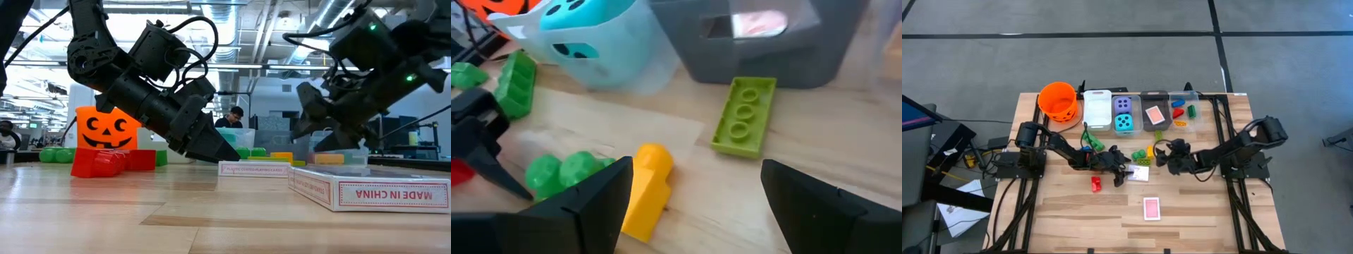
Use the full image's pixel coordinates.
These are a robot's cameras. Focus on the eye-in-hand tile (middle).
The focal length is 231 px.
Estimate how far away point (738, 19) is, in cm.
14.4
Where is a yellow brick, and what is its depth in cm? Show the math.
Location: (647, 190)
Edges: (641, 241), (657, 144)
Size in the image = sqrt((657 - 641)**2 + (241 - 144)**2) = 98 px
Actual size ~ 6.1 cm
Depth = focal length * actual size / size in the image = 231 * 6.1 / 98 = 14.4 cm
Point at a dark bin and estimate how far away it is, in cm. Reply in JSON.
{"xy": [760, 46], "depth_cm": 15.4}
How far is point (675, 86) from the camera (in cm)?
22.7
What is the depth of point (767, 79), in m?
0.17
